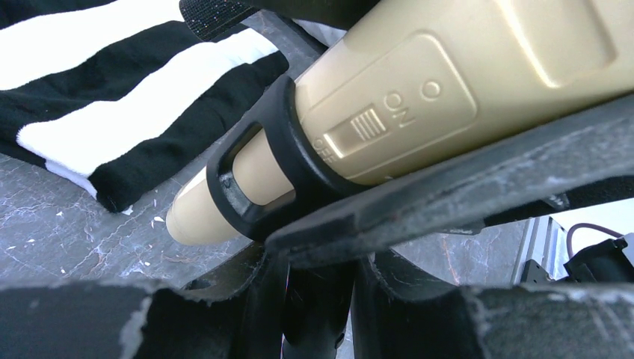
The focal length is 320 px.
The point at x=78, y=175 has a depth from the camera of 24cm.
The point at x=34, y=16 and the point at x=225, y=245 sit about 29cm from each other.
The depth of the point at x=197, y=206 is 11cm.
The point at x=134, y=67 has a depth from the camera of 34cm.
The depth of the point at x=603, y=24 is 5cm.
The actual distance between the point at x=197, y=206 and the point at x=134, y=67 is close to 31cm.
